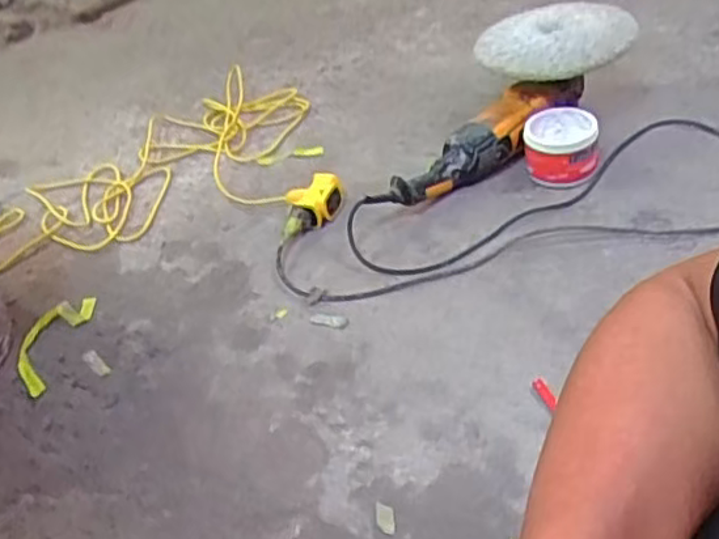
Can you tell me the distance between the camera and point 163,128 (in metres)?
1.44

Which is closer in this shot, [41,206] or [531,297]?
[531,297]

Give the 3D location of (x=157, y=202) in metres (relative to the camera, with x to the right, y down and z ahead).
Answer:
(-0.331, -0.111, 1.275)

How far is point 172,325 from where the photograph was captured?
1.06 metres

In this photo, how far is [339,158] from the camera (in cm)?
132.1

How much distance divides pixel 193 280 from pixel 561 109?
0.62 metres

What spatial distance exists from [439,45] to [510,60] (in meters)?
0.52

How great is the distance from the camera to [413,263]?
1.07 m

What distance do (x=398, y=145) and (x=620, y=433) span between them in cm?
107.8

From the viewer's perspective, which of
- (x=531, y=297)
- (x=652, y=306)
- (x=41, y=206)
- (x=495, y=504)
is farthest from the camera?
(x=41, y=206)

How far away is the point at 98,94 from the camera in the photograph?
1.57 meters

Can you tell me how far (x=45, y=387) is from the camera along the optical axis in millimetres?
1000

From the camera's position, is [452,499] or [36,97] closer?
[452,499]

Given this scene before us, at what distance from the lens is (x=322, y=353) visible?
97.4 cm

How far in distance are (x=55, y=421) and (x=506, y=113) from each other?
787 millimetres

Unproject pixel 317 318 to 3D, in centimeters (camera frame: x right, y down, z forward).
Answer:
(-5.5, 6.5, 102.7)

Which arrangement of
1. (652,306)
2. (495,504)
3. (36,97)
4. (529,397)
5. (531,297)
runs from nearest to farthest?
(652,306) < (495,504) < (529,397) < (531,297) < (36,97)

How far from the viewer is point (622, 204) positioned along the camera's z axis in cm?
112.0

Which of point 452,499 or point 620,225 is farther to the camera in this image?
point 620,225

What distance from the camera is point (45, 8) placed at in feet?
6.07

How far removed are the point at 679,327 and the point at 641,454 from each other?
69 millimetres

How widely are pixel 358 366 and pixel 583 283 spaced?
0.32m

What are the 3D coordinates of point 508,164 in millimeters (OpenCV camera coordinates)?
(231, -164, 1213)
